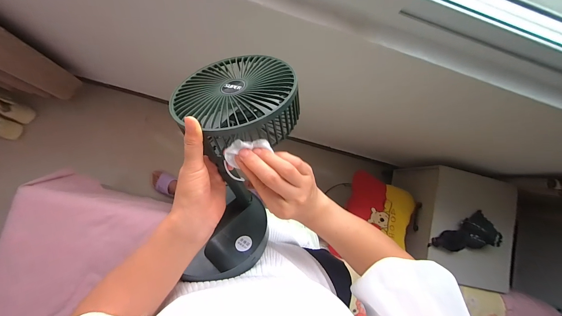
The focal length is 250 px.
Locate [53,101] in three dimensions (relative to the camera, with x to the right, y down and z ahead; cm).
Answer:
(-110.1, -27.4, 119.4)

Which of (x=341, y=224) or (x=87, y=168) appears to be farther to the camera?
(x=87, y=168)

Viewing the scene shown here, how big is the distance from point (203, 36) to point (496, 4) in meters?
1.070

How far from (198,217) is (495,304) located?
136.8 centimetres

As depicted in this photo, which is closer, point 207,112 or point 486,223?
point 207,112

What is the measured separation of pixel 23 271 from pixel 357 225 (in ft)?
3.228

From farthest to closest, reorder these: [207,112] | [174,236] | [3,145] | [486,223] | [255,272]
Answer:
[3,145] → [486,223] → [255,272] → [207,112] → [174,236]

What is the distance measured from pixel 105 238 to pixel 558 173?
1.788 m

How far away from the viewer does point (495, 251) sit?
1.024 metres

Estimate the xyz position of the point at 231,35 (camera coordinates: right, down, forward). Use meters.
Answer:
(-0.243, -0.600, 1.208)

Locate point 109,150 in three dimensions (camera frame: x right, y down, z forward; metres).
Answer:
(-0.974, -0.045, 1.400)

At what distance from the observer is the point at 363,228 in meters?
0.377

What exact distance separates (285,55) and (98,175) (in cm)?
127.0

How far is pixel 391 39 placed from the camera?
0.559m

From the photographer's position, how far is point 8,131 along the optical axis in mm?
1162

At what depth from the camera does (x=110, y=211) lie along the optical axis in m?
0.807

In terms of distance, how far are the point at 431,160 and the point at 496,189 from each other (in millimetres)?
297

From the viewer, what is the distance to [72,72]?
42.57 inches

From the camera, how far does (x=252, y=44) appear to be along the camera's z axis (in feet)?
4.110

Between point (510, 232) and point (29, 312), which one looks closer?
point (29, 312)

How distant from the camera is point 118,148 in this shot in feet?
4.615

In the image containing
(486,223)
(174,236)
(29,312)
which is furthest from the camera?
(486,223)

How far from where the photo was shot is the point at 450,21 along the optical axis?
470 mm
